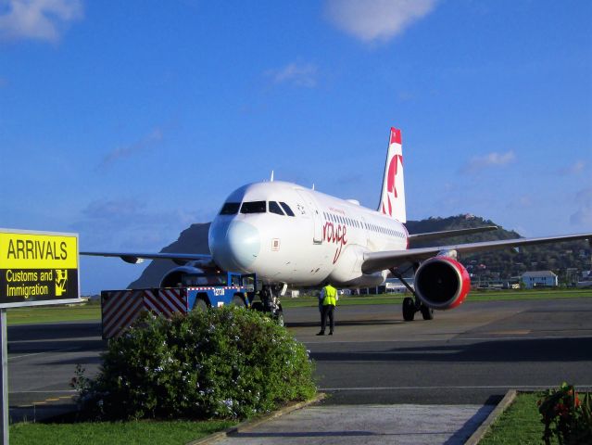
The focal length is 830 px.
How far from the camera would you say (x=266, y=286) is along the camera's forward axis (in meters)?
21.2

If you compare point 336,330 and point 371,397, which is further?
point 336,330

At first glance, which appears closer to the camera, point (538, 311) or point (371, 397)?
point (371, 397)

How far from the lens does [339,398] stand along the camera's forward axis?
32.6ft

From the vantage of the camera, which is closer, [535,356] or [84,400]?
[84,400]

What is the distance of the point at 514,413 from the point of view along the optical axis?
827 centimetres

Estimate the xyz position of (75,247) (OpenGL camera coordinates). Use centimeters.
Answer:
(-167, -19, -627)

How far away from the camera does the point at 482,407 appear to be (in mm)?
8922

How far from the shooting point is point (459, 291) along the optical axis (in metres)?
22.4

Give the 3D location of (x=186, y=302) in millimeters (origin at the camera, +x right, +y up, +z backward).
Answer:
(-2311, -1694, -17547)

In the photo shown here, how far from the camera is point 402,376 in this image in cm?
1184

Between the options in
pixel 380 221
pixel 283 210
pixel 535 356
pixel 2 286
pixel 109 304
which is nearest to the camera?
pixel 2 286

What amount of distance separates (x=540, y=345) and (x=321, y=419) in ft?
29.6

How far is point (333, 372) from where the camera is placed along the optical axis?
1269 centimetres

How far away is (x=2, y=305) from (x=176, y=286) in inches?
683

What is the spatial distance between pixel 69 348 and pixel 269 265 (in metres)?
5.17

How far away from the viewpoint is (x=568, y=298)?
46656 millimetres

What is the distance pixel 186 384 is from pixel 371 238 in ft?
63.9

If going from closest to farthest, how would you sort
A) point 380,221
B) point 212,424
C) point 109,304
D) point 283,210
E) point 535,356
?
point 212,424
point 535,356
point 109,304
point 283,210
point 380,221

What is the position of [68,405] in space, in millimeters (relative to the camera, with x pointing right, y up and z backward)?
(-2802, -2249, -10203)

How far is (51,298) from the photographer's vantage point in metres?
5.98

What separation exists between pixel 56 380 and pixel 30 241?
792 centimetres

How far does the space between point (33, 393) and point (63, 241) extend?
20.2 ft
